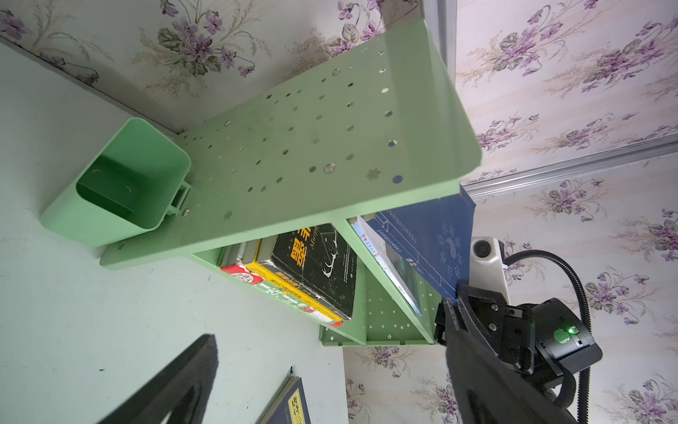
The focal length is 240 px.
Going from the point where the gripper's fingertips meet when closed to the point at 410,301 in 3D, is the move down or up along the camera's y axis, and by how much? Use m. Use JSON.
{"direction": "down", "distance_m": 0.055}

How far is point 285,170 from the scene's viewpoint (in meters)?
0.19

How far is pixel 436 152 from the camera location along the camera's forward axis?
136 mm

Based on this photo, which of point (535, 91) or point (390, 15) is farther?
point (535, 91)

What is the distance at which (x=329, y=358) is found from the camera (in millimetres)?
639

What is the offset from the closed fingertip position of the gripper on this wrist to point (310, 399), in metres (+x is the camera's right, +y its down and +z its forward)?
(-0.051, 0.348, 0.439)

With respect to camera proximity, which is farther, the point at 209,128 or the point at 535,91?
the point at 535,91

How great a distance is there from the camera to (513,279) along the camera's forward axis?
0.67 meters

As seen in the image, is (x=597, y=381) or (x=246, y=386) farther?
(x=597, y=381)

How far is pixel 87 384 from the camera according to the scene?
22.7 cm

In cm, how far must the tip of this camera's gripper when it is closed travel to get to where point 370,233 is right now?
9.9

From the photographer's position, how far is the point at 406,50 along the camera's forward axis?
0.685 feet

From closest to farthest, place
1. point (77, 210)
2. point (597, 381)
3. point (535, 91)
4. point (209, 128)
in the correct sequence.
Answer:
point (77, 210), point (209, 128), point (535, 91), point (597, 381)

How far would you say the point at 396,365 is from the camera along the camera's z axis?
0.73 metres

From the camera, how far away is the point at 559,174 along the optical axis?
0.66 m

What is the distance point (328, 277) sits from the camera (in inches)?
12.69

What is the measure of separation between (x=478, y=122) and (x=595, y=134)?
12.79 inches

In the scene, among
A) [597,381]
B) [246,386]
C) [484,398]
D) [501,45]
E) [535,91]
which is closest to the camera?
[484,398]

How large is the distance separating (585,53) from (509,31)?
0.510ft

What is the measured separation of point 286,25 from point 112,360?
399mm

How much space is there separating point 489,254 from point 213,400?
42.9cm

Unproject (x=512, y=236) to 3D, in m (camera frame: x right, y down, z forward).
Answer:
(0.518, 0.075, 0.690)

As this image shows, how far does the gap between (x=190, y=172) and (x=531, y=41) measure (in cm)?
50.0

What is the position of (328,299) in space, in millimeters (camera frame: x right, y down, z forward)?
(-7, 111, 315)

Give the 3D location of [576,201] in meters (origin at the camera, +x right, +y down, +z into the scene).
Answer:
(0.661, -0.020, 0.647)

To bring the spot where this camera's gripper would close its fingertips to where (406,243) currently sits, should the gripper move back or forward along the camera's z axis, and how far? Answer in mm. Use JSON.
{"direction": "forward", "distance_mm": 106}

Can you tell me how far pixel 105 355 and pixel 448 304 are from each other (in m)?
0.37
